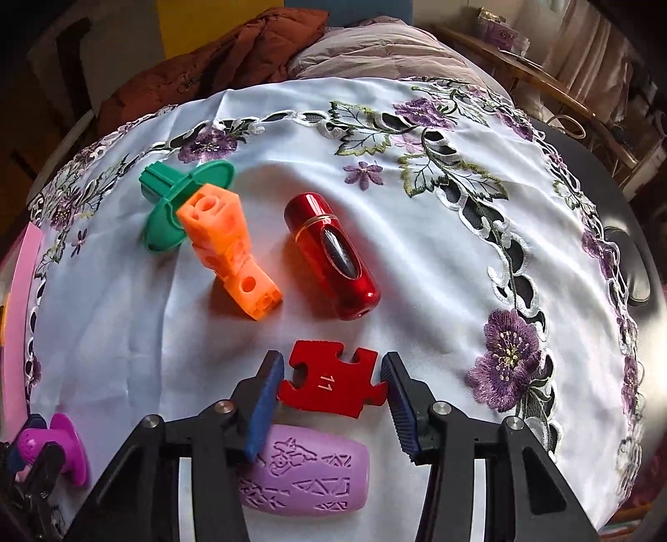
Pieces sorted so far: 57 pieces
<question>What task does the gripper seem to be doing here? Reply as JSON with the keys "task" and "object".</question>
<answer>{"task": "picking up or placing an object", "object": "red puzzle-shaped piece"}</answer>
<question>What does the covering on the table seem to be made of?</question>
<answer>Embroidered fabric</answer>
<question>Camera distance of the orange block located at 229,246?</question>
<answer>4.0 in</answer>
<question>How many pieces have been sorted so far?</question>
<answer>So far, 57 pieces have been sorted.</answer>
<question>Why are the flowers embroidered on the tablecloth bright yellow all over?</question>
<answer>They aren't yellow all over; the embroidered flowers are mainly purple.</answer>
